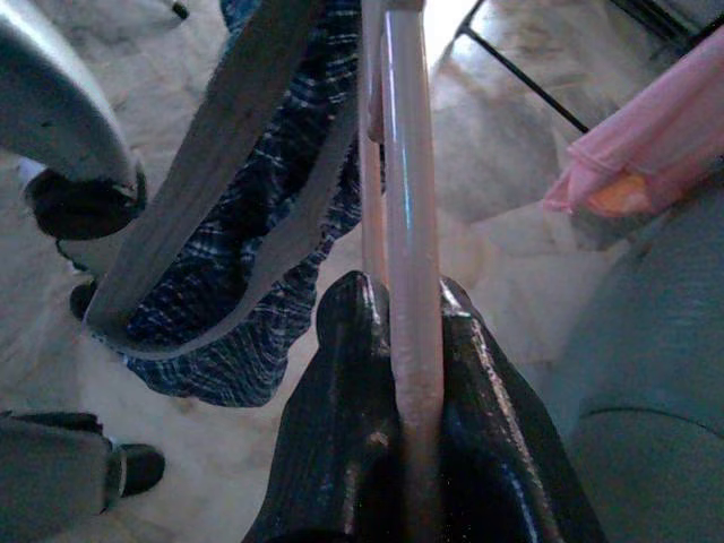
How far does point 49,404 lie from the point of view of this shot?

Approx. 65.9 centimeters

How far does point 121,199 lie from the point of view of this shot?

Approx. 41.7 centimeters

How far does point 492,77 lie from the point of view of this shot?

Approx. 119.6 centimeters

